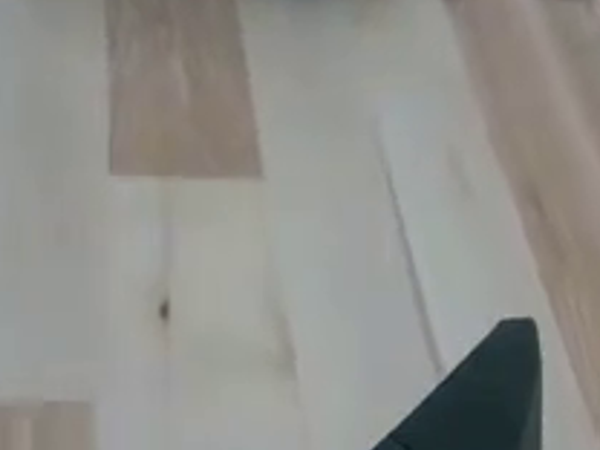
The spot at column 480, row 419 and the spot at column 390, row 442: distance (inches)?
0.3 in

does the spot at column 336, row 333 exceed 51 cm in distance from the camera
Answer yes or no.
no

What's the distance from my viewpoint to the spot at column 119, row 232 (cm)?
28.9 cm

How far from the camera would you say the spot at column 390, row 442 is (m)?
0.075 m

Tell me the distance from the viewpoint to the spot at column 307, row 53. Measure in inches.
14.0 in

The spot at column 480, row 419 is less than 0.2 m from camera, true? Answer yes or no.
yes

